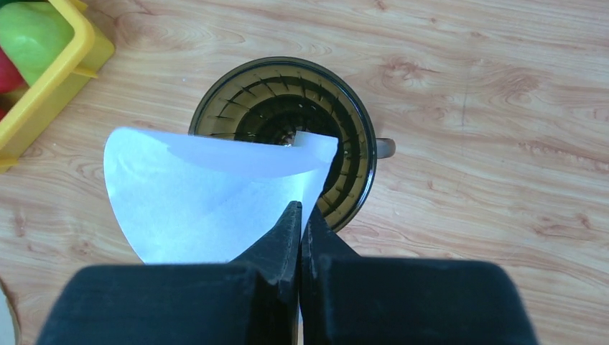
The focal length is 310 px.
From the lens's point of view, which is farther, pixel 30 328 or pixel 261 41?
pixel 30 328

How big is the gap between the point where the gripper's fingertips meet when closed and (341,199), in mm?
41

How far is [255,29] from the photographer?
0.328 meters

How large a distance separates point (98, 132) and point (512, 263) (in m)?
0.491

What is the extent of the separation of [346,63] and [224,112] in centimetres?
18.8

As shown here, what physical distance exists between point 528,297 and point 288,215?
35.4cm

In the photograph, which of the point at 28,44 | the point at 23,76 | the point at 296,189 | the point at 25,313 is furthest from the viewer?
the point at 25,313

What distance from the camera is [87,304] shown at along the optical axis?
0.032 m

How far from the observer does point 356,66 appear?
322 millimetres

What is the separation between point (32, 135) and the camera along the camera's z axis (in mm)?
354

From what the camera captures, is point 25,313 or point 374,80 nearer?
point 374,80

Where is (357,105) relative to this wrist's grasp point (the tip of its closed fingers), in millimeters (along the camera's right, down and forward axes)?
(35, -52, 13)

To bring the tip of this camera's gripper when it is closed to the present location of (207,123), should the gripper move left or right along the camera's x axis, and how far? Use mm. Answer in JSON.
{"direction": "left", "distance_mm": 47}

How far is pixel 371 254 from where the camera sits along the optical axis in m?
0.346

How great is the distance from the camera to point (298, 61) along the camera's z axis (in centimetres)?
16.2

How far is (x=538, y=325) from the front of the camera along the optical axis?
33.7 cm

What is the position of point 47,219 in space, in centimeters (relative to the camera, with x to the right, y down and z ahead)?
(-31.7, 6.1, 38.1)

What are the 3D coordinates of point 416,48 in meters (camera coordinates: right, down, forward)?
(0.118, -0.125, 0.314)

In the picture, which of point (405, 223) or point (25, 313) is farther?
point (25, 313)

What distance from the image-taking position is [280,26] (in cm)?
32.5

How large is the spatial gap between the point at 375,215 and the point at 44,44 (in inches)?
14.54

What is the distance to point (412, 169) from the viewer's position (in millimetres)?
330

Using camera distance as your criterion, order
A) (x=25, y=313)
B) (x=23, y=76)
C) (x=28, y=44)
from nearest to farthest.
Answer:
1. (x=28, y=44)
2. (x=23, y=76)
3. (x=25, y=313)

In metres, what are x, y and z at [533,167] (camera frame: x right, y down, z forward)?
(0.241, -0.004, 0.317)

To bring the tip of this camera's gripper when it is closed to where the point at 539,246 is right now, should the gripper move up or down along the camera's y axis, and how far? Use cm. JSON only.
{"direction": "down", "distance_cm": 6.3}

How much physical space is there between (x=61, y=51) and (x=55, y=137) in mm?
121

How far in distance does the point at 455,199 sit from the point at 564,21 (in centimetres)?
20.1
